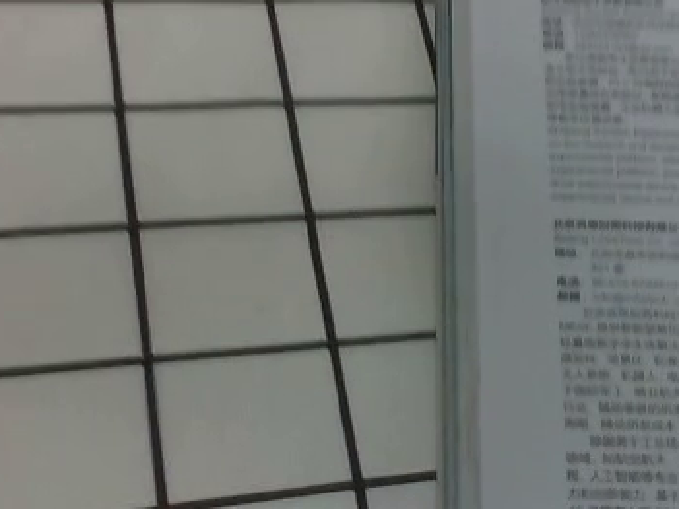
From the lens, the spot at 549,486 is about 33.0cm away.
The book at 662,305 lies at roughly 37.3cm from the camera.
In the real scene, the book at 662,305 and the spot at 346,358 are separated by 10.8cm, point to point.
